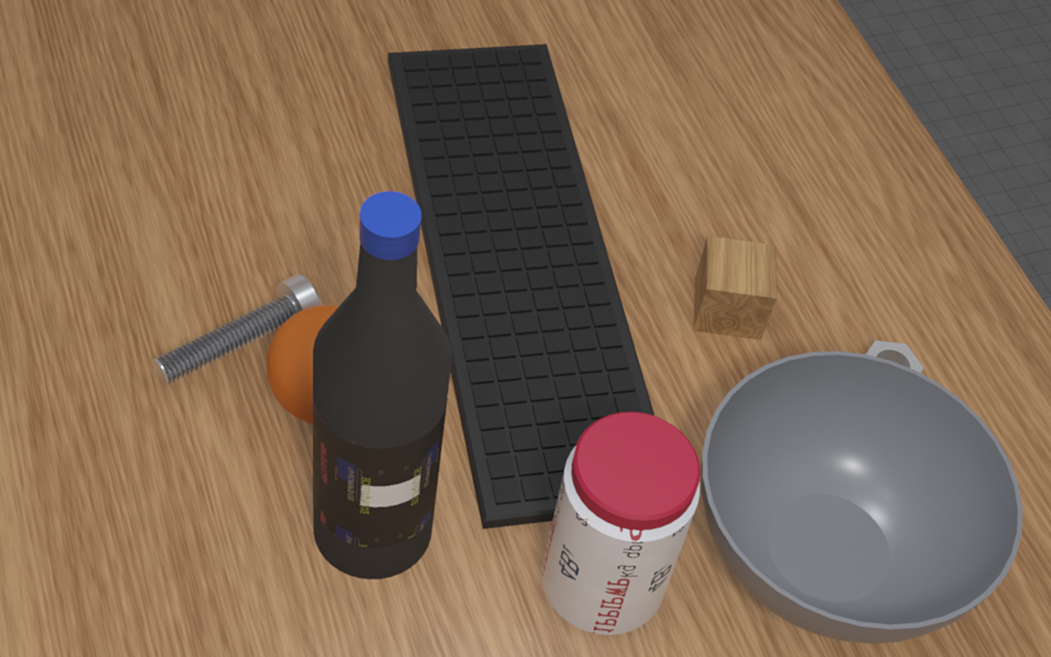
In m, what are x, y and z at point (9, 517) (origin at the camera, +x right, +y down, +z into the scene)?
(-0.322, 0.118, 0.987)

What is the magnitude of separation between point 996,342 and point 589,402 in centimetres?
31.8

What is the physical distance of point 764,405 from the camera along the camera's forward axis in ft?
3.406

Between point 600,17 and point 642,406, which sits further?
point 600,17

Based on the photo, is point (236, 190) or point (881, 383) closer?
point (881, 383)

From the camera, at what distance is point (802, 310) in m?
1.158

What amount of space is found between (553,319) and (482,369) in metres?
0.068

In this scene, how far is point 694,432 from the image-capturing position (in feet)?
3.550

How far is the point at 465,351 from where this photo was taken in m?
1.082

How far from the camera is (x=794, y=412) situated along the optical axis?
1.051 m

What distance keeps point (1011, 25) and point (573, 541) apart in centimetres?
180.8

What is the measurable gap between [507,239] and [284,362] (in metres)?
0.217

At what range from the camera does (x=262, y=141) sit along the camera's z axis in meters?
1.204

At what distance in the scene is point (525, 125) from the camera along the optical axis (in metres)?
1.221

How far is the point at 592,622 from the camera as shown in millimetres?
964

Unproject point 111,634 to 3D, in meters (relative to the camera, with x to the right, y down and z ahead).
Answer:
(-0.248, 0.183, 0.947)

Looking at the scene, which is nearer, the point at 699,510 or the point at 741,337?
the point at 699,510
